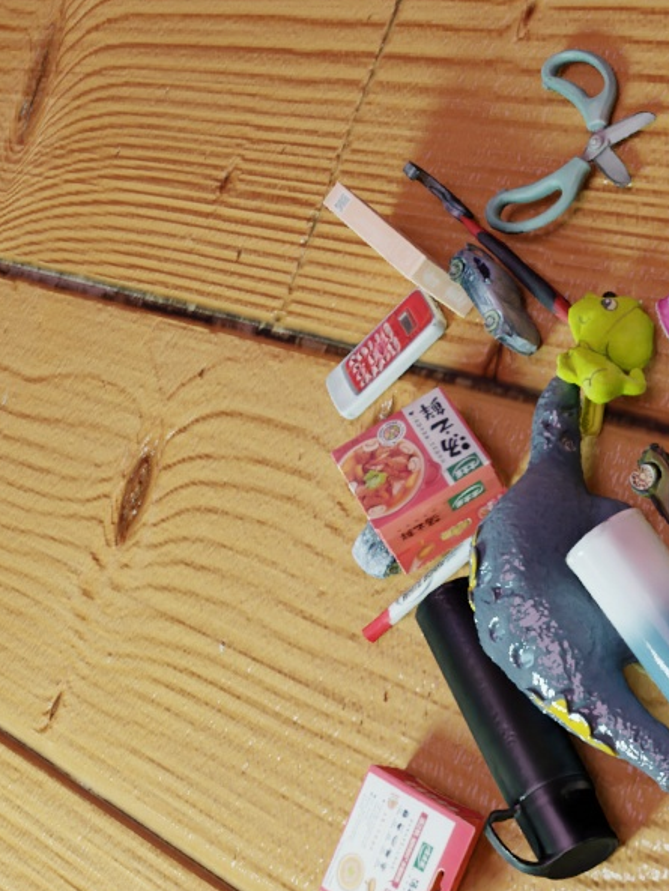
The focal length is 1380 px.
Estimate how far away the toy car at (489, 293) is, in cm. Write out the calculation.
Edge pixels: (463, 246), (533, 354)
Real span parallel to the image plane ≈ 11.1 cm
Apparent span = sqrt((533 - 463)^2 + (354 - 246)^2) = 129 px
Depth = focal length * real span / apparent span = 1380 * 11.1 / 129 = 118.7 cm
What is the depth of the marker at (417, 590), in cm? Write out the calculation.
Edge pixels: (366, 640), (473, 544)
Real span parallel to the image plane ≈ 12.2 cm
Apparent span = sqrt((473 - 366)^2 + (640 - 544)^2) = 144 px
Depth = focal length * real span / apparent span = 1380 * 12.2 / 144 = 116.9 cm
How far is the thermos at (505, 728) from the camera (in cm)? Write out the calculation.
Edge pixels: (440, 586), (570, 878)
Real span parallel to the image plane ≈ 24.2 cm
Apparent span = sqrt((570 - 440)^2 + (878 - 586)^2) = 320 px
Depth = focal length * real span / apparent span = 1380 * 24.2 / 320 = 104.4 cm
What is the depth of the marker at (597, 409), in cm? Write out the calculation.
Edge pixels: (613, 294), (590, 437)
Real span parallel to the image plane ≈ 11.8 cm
Apparent span = sqrt((613 - 590)^2 + (437 - 294)^2) = 145 px
Depth = focal length * real span / apparent span = 1380 * 11.8 / 145 = 112.3 cm
